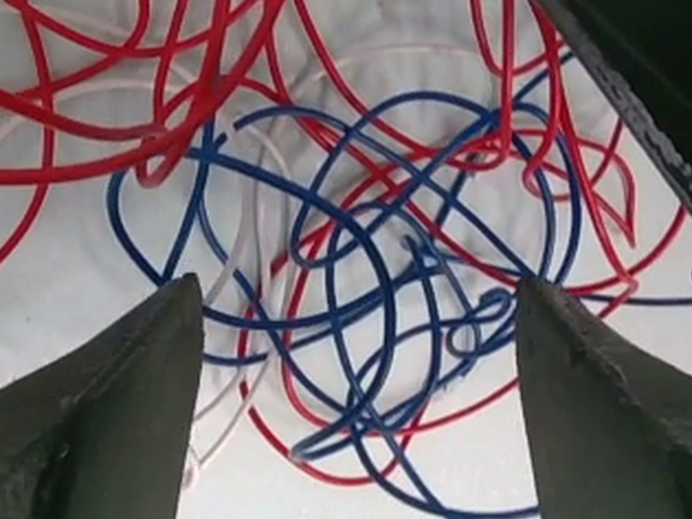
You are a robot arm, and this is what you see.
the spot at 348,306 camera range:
199 mm.
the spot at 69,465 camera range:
82 mm.
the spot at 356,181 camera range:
186 mm.
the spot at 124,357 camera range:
104 mm.
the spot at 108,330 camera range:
115 mm.
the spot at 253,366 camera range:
195 mm.
